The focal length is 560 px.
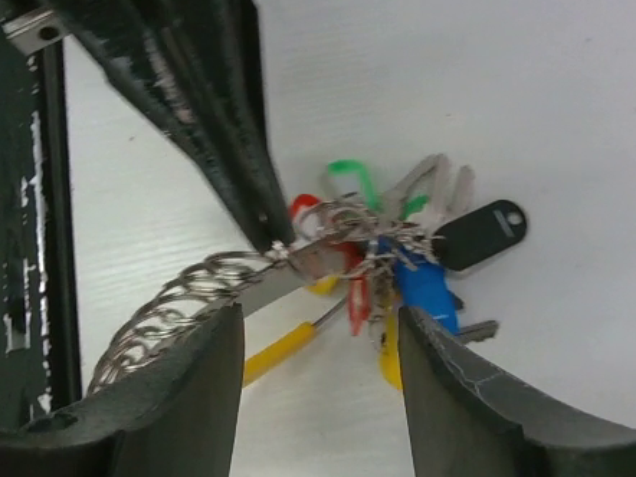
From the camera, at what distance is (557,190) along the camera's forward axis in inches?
10.24

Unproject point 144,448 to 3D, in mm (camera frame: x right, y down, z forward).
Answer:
(-21, 26, 69)

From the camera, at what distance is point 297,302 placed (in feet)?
0.843

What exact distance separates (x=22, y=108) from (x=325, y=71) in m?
0.159

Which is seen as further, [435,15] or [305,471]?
[435,15]

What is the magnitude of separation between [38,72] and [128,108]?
0.056m

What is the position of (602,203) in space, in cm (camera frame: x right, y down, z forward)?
(13.1, -1.6, 25.6)

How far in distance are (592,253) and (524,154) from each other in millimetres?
56

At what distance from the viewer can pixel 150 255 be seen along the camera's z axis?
26.9 centimetres

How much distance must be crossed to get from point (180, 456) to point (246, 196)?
0.069 metres

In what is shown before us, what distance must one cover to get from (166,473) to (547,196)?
22.9 centimetres

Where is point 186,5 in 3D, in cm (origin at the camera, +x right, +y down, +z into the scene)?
(-2.7, -4.8, 11.7)

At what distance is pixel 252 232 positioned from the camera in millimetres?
143

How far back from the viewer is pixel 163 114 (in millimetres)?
125

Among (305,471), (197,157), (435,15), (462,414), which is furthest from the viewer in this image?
(435,15)

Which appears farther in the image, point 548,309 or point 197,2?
point 548,309

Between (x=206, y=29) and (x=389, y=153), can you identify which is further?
(x=389, y=153)

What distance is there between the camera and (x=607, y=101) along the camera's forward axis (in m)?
0.269

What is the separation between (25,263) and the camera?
272 mm

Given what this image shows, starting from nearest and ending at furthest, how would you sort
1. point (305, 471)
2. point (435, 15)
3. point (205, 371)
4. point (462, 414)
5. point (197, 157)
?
point (462, 414) < point (205, 371) < point (197, 157) < point (305, 471) < point (435, 15)

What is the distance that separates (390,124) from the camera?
0.276 m

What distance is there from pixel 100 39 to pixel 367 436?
0.188 meters

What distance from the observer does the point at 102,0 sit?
4.44 inches
